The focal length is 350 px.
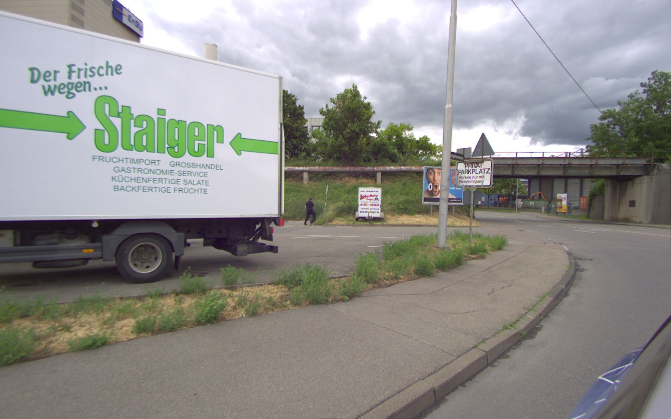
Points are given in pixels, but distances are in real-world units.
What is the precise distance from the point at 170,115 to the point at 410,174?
29.5 m

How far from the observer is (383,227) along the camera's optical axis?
19.1 m

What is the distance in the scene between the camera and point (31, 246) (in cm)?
466

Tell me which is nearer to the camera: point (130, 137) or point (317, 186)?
point (130, 137)

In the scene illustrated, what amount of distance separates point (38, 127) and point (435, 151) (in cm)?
4526

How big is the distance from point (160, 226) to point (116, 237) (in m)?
0.61

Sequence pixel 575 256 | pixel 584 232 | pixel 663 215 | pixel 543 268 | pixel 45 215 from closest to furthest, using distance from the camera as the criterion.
1. pixel 45 215
2. pixel 543 268
3. pixel 575 256
4. pixel 584 232
5. pixel 663 215

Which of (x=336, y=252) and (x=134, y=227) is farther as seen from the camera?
(x=336, y=252)

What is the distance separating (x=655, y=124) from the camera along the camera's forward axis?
3938 cm

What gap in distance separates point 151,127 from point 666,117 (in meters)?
51.9

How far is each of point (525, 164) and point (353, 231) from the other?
87.8ft

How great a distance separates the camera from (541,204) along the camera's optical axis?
233 feet

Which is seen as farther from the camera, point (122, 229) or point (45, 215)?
point (122, 229)

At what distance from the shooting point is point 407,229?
18.3m

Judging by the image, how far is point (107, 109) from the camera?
16.6 feet

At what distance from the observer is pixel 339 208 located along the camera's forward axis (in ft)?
89.0

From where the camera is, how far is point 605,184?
39854 millimetres

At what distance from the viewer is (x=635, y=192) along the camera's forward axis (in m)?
34.3

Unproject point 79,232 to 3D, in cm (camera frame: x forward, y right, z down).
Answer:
(547, -396, 41)

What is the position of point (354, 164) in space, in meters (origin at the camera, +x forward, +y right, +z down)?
(34.13, 2.34, -3.84)

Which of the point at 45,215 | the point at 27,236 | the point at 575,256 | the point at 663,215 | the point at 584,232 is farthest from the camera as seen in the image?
the point at 663,215

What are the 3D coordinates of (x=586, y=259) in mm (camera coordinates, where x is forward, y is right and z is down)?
(10515, 7761, 1581)

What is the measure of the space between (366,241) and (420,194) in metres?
18.3
